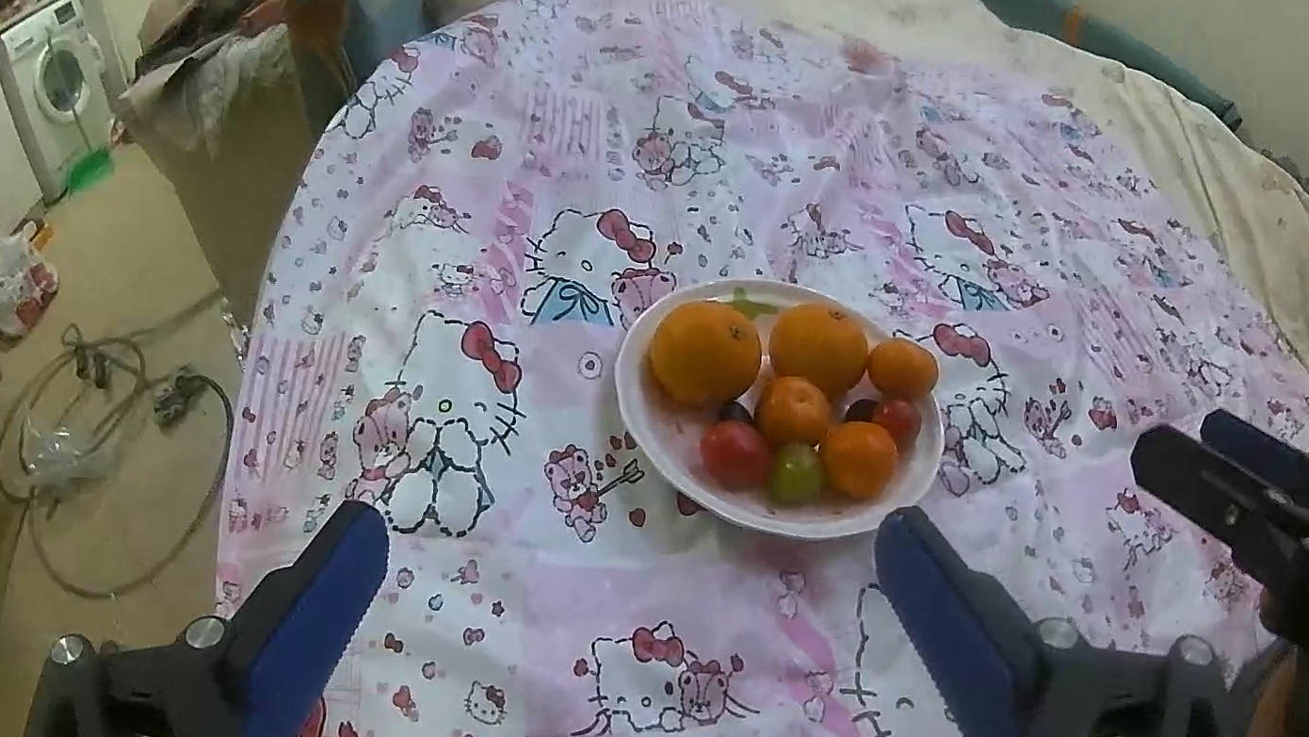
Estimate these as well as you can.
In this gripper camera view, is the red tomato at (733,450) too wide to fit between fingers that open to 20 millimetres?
Yep
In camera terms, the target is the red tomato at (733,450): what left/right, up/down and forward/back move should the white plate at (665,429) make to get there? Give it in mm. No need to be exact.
33 millimetres to the right, 7 millimetres down and 31 millimetres back
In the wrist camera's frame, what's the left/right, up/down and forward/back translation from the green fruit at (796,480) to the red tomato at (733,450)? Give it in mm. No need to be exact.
34 millimetres to the left, 16 millimetres up and 3 millimetres forward
